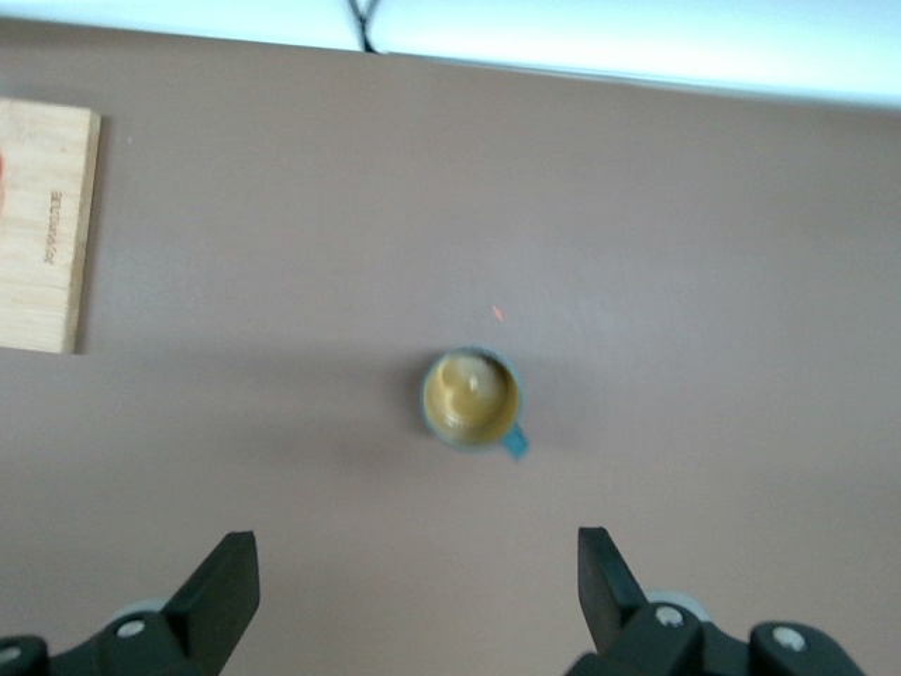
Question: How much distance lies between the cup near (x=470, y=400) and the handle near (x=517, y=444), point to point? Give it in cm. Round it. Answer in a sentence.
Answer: The 3D distance between the cup near (x=470, y=400) and the handle near (x=517, y=444) comes to 6 cm.

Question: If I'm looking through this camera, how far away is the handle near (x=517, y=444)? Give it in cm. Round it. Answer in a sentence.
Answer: The range from the camera to the handle near (x=517, y=444) is 52 cm.

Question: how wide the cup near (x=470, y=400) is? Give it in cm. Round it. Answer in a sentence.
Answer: The real-world width of the cup near (x=470, y=400) is close to 9 cm.

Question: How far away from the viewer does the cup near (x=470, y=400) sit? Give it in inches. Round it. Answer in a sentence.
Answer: From the lens, the cup near (x=470, y=400) is about 20 in away.

